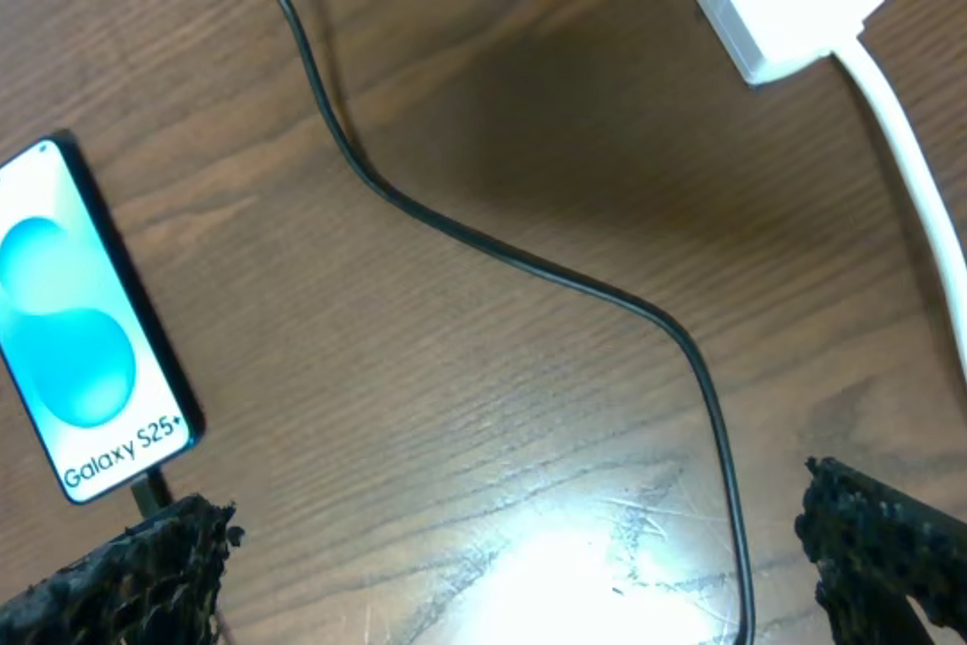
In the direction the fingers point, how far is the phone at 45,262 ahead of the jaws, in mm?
For the fingertips to be even with the phone at 45,262, the arm must advance 175 mm.
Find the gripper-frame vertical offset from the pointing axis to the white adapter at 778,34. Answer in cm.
The up/down offset of the white adapter at 778,34 from the tool axis, in the gripper frame, is 7.8 cm up.
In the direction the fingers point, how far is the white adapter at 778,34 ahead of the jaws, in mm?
For the fingertips to be even with the white adapter at 778,34, the arm must advance 152 mm.
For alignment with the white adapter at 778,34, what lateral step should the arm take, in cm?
Relative to the jaws, the side-to-side position of the white adapter at 778,34 is 9.8 cm to the right.
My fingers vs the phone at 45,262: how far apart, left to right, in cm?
Lining my fingers up with the phone at 45,262 takes a sideways move of 20.4 cm to the left.
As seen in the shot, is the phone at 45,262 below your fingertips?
No.
